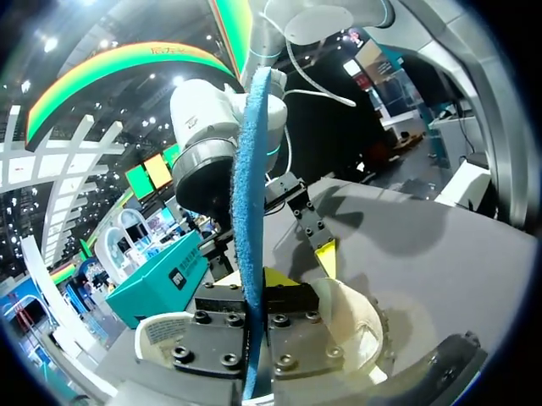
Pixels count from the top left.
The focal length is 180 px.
For the spot at <214, 216> versus the spot at <123, 117>, the deeper object is the spot at <123, 117>.
Seen from the camera, the spot at <284, 194> lies at a depth of 0.17 metres.
Out of the spot at <323, 124> and the spot at <390, 153>, the one further from the camera is the spot at <390, 153>.
From the camera's viewpoint, the closer of the spot at <406, 164> and the spot at <111, 192> is the spot at <406, 164>.
As the crow flies, the spot at <284, 194> to the spot at <390, 153> is 3.27 metres.
The distance from the spot at <111, 192> to the spot at <406, 164> is 9.23 metres.
